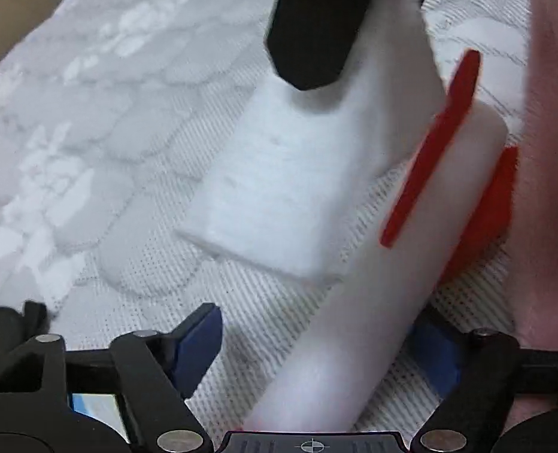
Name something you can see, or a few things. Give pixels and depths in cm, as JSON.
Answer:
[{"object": "bed", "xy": [72, 108], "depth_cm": 37.3}, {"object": "white container", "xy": [401, 263], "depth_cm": 12.6}]

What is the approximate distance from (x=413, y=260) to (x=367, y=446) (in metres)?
0.073

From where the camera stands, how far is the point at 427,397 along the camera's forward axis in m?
0.133

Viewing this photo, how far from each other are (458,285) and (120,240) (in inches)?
6.93

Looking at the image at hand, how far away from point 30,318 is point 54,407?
19.1 centimetres

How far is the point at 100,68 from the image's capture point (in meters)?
0.396

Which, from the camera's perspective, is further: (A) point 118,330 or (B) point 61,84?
(B) point 61,84

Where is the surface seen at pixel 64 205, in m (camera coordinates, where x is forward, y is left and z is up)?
(0.284, 0.148, 0.013)

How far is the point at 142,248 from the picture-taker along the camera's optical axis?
0.227m

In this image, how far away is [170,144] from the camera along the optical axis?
0.878ft

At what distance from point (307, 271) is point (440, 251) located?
45mm

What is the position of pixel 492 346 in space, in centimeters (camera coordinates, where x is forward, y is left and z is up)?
(8.8, -4.6, -2.7)

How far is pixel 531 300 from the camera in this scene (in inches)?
4.85

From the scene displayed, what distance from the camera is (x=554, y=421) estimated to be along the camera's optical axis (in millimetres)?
59

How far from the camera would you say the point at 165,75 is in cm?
32.5

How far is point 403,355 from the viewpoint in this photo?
0.144 m

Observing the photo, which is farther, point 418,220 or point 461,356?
point 418,220

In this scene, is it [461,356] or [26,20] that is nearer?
[461,356]
